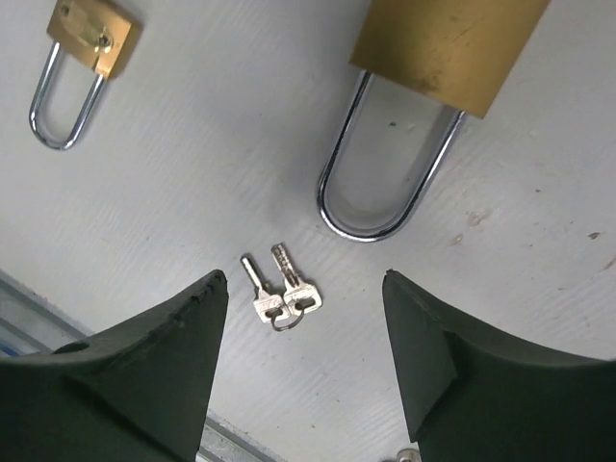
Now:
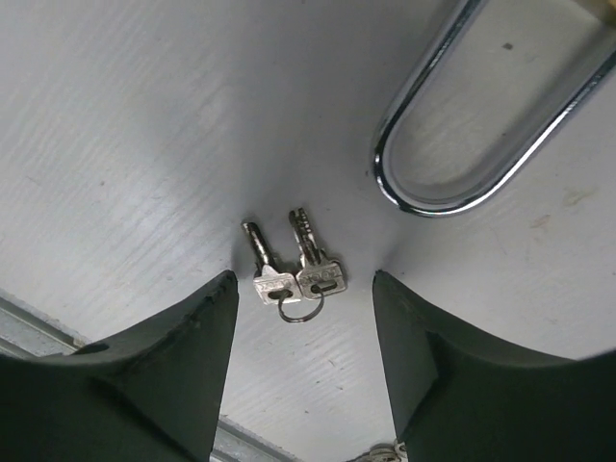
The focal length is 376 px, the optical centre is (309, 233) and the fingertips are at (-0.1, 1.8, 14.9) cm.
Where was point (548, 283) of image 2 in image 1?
[481, 290]
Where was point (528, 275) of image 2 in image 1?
[463, 285]
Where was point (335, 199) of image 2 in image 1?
[301, 237]
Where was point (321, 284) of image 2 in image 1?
[303, 302]
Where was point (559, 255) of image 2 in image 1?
[481, 265]
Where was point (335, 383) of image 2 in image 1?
[332, 395]
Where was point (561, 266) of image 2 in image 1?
[487, 274]
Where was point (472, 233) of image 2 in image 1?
[406, 253]
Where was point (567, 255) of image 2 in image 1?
[488, 265]
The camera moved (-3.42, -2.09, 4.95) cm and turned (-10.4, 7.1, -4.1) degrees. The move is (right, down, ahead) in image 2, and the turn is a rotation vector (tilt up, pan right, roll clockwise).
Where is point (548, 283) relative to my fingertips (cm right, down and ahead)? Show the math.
Match in image 1: (481, 290)
Lens distortion: small
With the camera's turn undone = (481, 290) rotated by (10.4, -7.1, 4.1) degrees = (424, 230)
Parallax in x = 424 - 548 = -124 px
Pixels from centre = 424 - 309 = 115 px
Depth = (focal length * move right - pixels from centre * move ahead) / parallax = (376 * (-3.42) - 115 * 4.95) / (-124) = (-1285.92 - 569.25) / (-124) = -1855.17 / (-124) = 15.0 cm
Right of the camera = (x - centre x) * depth / focal length = (548 - 309) * 15.0 / 376 = 9.5 cm
Down from the camera = (y - centre y) * depth / focal length = (283 - 233) * 15.0 / 376 = 2.0 cm
Offset = (right, down, depth) - fingertips = (9.5, 2.0, 15.0) - (-0.1, 1.8, 14.9) = (9.6, 0.2, 0.1) cm
Is that point where the fingertips would close? no
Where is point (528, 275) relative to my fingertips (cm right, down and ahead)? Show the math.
Match in image 1: (463, 285)
Lens distortion: small
With the camera's turn undone = (463, 285) rotated by (10.4, -7.1, 4.1) degrees = (408, 224)
Parallax in x = 408 - 528 = -120 px
Pixels from centre = 408 - 309 = 99 px
Depth = (focal length * move right - pixels from centre * move ahead) / parallax = (376 * (-3.42) - 99 * 4.95) / (-120) = (-1285.92 - 490.05) / (-120) = -1775.97 / (-120) = 14.8 cm
Right of the camera = (x - centre x) * depth / focal length = (528 - 309) * 14.8 / 376 = 8.6 cm
Down from the camera = (y - centre y) * depth / focal length = (275 - 233) * 14.8 / 376 = 1.7 cm
Offset = (right, down, depth) - fingertips = (8.6, 1.7, 14.8) - (-0.1, 1.8, 14.9) = (8.7, -0.1, -0.1) cm
Is that point where the fingertips would close? no
